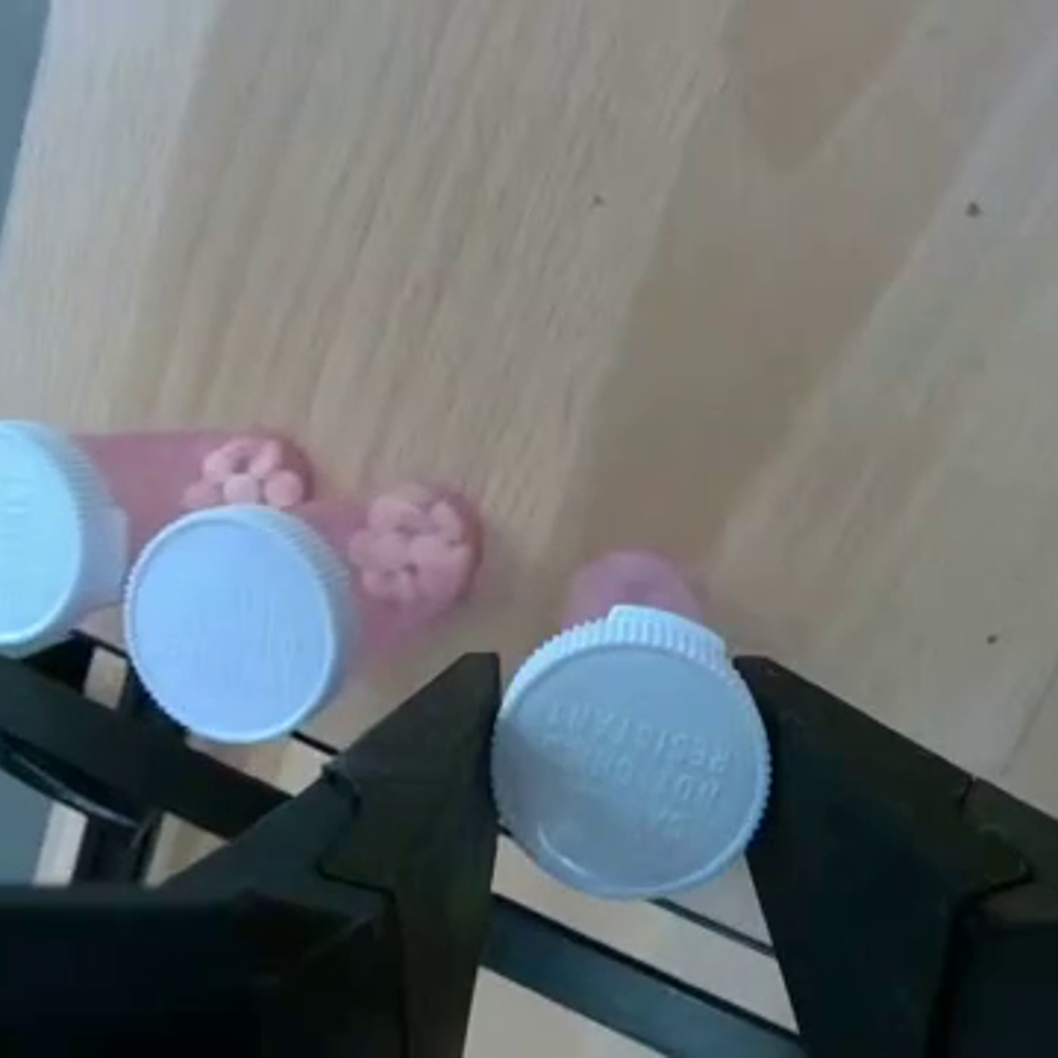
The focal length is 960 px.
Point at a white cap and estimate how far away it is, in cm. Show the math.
Location: (633, 768)
Opposite edges: (565, 635), (690, 885)
Span in pixels = √((690 − 565)² + (885 − 635)²) = 280 px
Physical span ≈ 2.7 cm
Distance = focal length × physical span ÷ span in pixels = 960 × 2.7 ÷ 280 = 9.3 cm
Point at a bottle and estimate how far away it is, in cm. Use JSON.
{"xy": [274, 592], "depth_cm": 13.5}
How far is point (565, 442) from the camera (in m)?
0.194
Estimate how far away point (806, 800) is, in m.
0.080
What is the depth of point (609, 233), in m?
0.186
